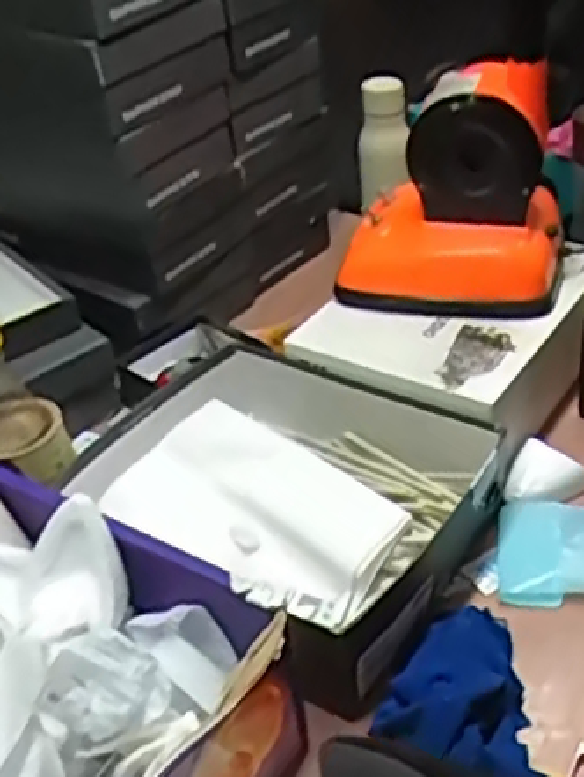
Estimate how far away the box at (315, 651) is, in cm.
85.4
